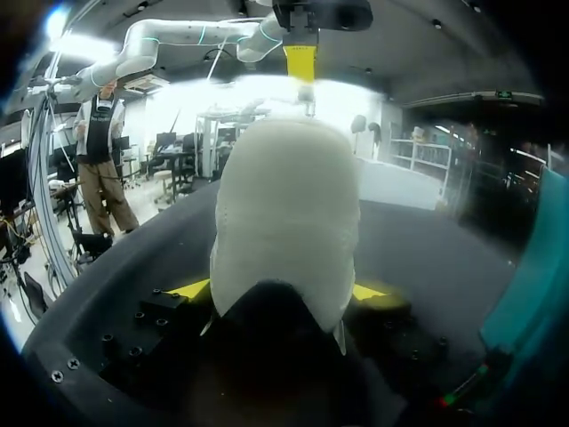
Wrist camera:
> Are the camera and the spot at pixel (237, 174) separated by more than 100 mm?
nope
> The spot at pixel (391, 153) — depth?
4338 mm
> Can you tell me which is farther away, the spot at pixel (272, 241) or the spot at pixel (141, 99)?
the spot at pixel (141, 99)
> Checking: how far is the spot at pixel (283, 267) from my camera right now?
65 mm
